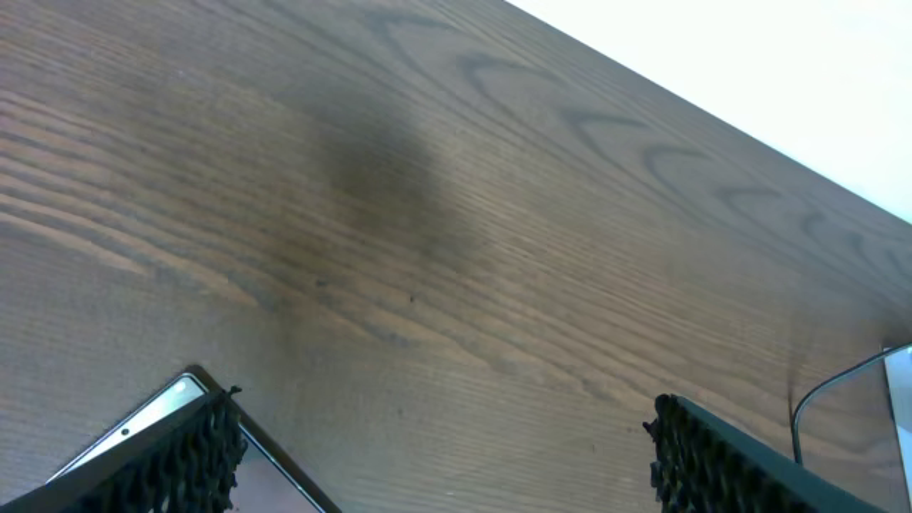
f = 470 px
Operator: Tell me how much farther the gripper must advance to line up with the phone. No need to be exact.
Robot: 103 millimeters.
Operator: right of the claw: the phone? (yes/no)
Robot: No.
